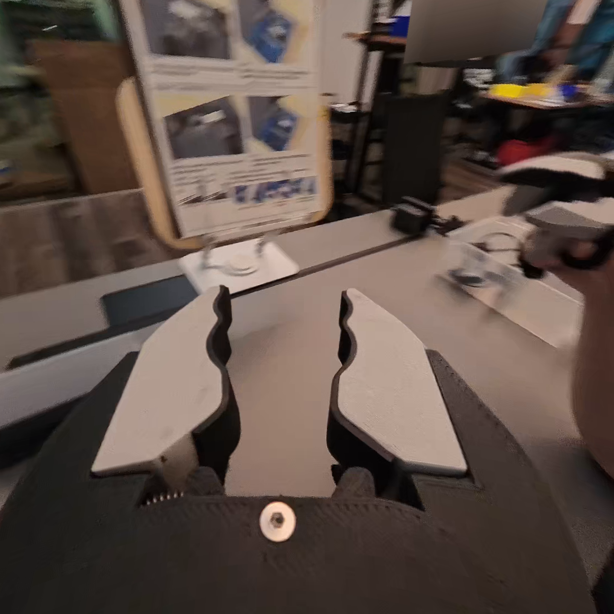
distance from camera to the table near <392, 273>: 72.6 cm
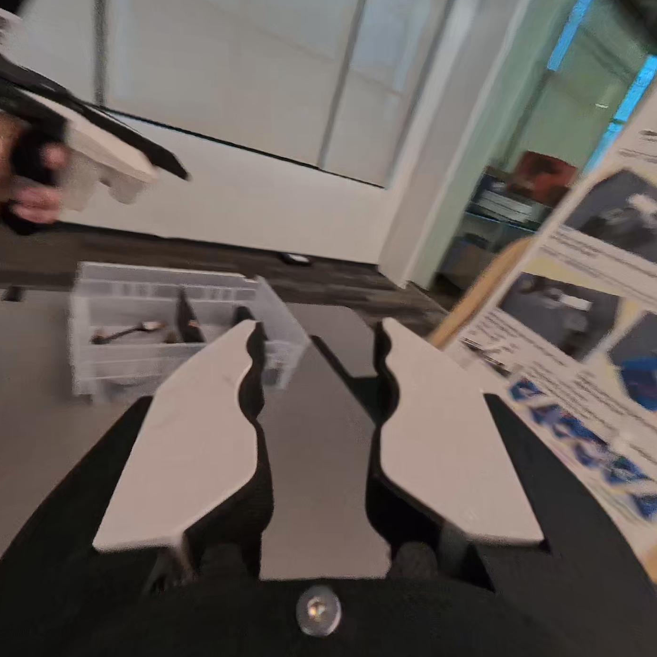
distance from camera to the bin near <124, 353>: 43.0 cm
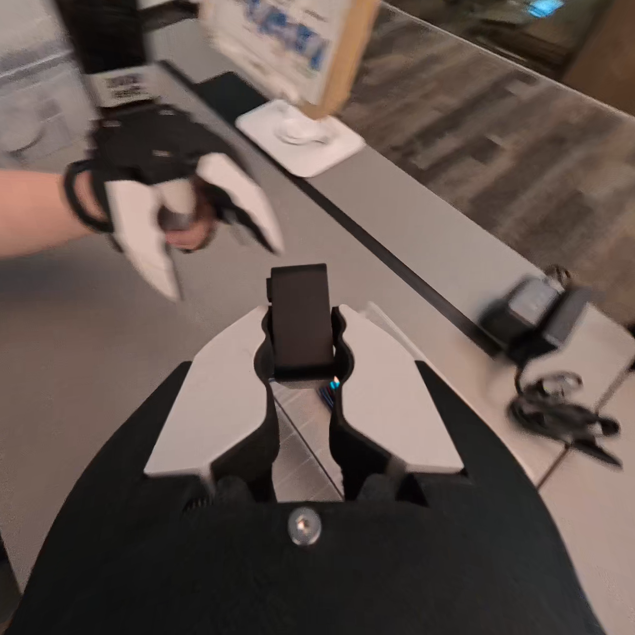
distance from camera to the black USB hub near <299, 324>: 11.4 cm
